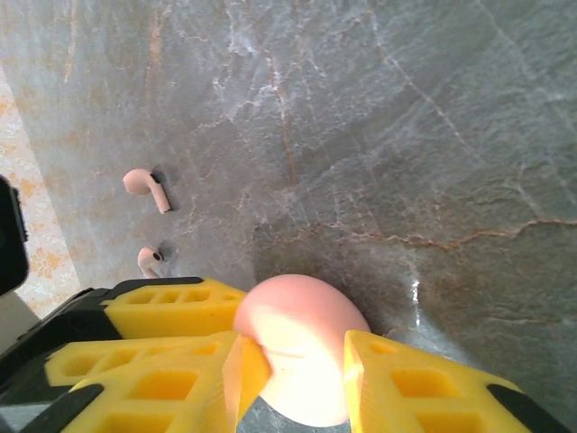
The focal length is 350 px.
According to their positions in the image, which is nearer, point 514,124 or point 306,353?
point 514,124

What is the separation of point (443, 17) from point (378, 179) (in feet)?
0.127

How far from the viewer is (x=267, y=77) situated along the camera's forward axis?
0.366 feet

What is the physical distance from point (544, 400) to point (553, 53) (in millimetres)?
71

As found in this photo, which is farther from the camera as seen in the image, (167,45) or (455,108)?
(167,45)

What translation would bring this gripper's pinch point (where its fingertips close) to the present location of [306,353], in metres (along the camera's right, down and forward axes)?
(0.004, 0.006, 0.009)

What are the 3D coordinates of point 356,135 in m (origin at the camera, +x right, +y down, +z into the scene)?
(0.017, -0.021, 0.093)

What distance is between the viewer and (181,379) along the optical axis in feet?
0.231

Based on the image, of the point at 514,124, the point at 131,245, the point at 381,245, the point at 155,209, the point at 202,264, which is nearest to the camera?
the point at 514,124

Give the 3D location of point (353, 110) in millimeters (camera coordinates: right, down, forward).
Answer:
(16, -27, 92)

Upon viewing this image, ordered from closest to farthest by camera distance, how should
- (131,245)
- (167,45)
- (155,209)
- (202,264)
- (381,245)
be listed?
(381,245), (167,45), (202,264), (155,209), (131,245)

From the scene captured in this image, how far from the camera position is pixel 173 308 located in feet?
0.437

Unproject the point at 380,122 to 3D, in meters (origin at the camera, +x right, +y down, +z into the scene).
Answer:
(0.022, -0.022, 0.087)

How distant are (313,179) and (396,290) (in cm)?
4.1

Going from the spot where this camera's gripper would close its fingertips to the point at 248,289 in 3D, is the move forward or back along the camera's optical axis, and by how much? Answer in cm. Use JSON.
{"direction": "forward", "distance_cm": 6.9}

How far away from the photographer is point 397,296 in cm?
9.9

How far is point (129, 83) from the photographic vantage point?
0.637ft

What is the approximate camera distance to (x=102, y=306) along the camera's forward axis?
13.6 centimetres

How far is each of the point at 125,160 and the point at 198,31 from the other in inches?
5.27

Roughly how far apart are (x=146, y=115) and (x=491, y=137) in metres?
0.173

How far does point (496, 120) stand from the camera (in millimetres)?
68

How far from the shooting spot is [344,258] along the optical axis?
4.33 inches

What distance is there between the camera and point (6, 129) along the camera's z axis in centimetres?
60.7

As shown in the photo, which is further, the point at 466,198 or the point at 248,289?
the point at 248,289

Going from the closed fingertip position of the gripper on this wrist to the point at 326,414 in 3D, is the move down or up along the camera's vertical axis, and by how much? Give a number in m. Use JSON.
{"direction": "down", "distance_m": 0.026}

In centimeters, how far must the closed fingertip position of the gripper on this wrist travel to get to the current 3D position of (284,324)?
1.3
